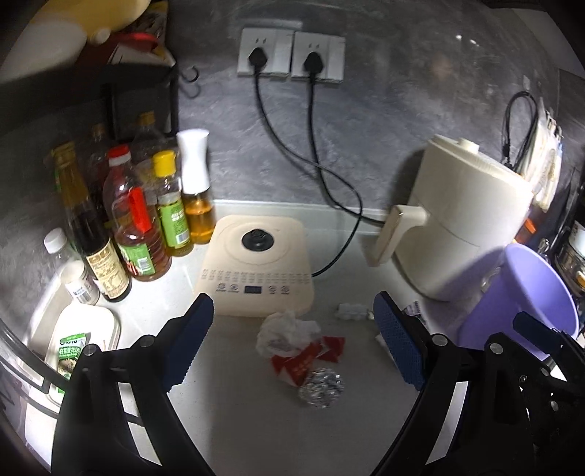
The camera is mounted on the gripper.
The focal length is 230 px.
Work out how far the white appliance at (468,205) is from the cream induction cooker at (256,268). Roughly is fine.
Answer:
13 inches
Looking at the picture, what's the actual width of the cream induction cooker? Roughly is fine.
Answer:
7 inches
